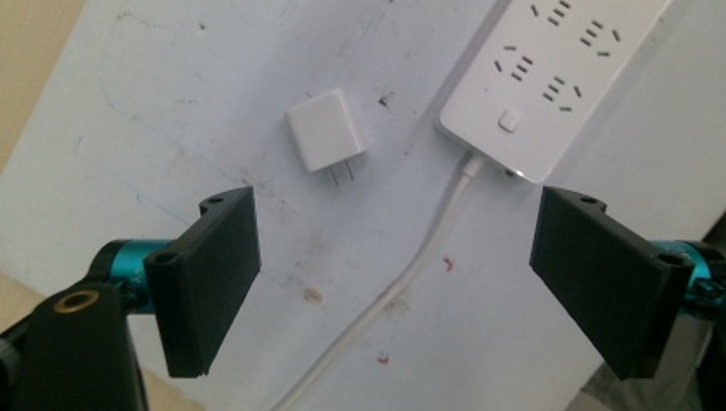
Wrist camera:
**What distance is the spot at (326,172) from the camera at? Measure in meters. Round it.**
Roughly 0.29 m.

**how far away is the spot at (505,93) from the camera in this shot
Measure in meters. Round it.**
Roughly 0.25 m.

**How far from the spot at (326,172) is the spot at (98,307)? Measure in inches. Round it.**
Roughly 9 in.

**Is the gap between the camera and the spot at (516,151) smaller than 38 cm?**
Yes.

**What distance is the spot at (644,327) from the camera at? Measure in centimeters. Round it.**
Roughly 7 cm.

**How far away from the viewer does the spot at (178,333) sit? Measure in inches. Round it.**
Roughly 3 in.

